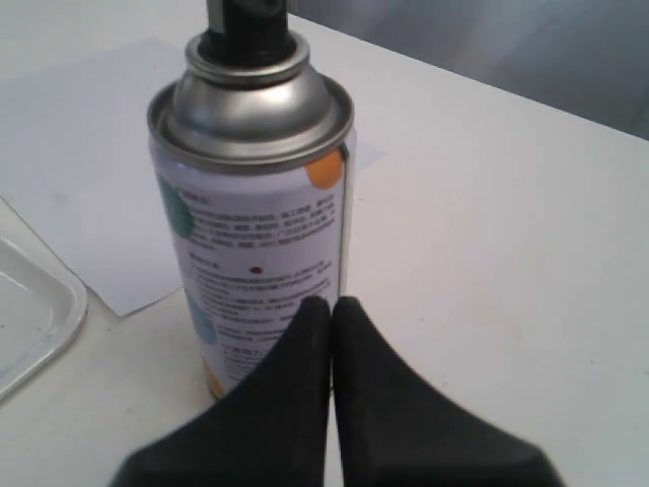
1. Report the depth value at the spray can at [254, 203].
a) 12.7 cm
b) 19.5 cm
a) 12.7 cm
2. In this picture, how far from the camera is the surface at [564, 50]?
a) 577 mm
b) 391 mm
a) 577 mm
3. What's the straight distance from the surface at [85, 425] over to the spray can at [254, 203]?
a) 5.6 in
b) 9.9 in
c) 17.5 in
a) 5.6 in
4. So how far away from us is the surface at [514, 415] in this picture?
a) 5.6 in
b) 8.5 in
b) 8.5 in
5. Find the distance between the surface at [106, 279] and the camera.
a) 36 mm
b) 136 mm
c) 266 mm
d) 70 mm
c) 266 mm
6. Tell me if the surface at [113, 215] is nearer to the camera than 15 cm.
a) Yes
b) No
b) No
